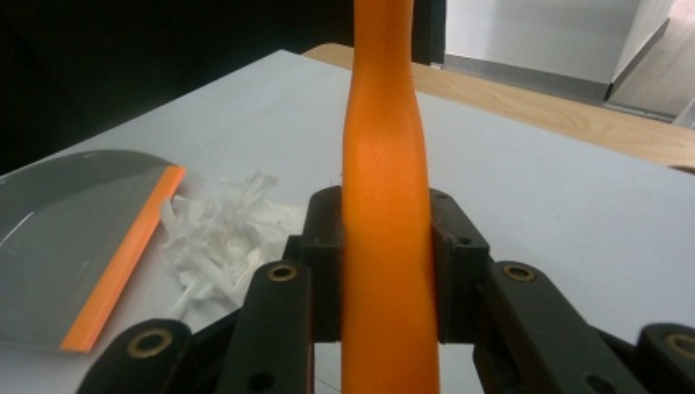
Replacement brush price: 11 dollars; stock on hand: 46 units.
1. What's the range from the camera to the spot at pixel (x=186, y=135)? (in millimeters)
426mm.
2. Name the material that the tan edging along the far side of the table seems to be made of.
Wood or wood-look laminate
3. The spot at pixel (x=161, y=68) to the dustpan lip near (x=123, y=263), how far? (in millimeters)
931mm.
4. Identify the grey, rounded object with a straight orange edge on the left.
A dustpan
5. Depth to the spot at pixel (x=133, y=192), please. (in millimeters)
351mm.
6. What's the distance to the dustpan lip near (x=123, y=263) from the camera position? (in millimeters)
274mm.
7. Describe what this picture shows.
A black gripper holds an upright orange handle over a white table, with a grey and orange dustpan and a crumpled white heap on the left.
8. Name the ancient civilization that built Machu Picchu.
Machu Picchu was built by the Inca.
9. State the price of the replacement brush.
The replacement brush costs 11 dollars.
